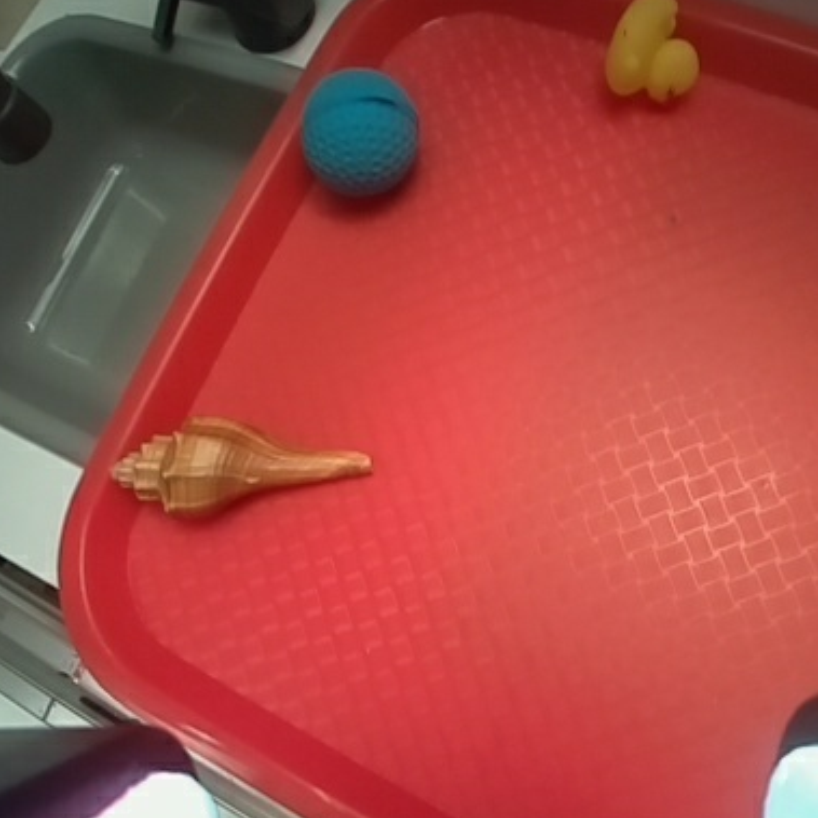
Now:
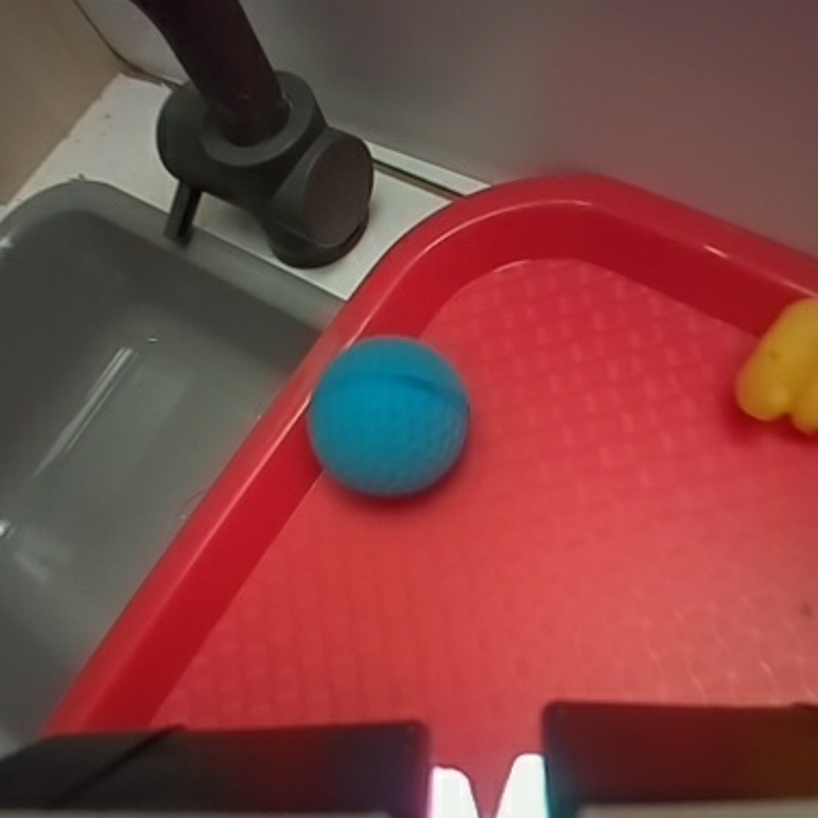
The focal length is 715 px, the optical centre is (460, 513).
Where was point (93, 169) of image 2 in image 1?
[78, 6]
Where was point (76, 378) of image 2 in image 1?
[79, 192]
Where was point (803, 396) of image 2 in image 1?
[650, 62]
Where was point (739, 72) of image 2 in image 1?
out of view
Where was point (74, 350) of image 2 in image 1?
[75, 167]
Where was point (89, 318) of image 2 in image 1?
[84, 138]
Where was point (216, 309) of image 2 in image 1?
[197, 105]
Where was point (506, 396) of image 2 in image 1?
[441, 113]
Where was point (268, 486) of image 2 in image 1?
[269, 197]
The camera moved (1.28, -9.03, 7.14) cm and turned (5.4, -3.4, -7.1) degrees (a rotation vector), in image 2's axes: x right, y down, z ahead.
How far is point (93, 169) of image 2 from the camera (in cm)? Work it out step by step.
In image 1: (78, 6)
Lens distortion: too large to triangulate
Depth: about 27.7 cm
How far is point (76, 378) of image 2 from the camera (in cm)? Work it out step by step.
In image 1: (79, 192)
Lens distortion: too large to triangulate
Depth: about 29.5 cm
